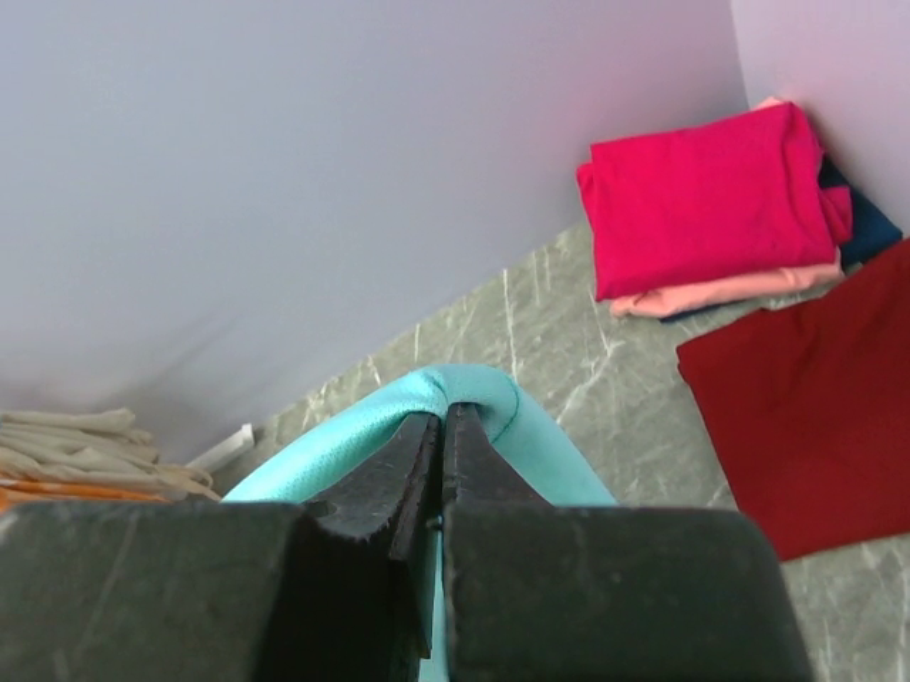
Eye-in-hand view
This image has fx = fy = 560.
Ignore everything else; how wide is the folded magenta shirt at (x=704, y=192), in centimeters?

22.4 centimeters.

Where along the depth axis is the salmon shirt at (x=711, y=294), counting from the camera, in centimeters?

56.8 centimeters.

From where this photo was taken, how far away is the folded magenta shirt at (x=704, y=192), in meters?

0.561 meters.

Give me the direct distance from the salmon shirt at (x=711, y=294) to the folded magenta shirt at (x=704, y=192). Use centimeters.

10.3 centimeters.

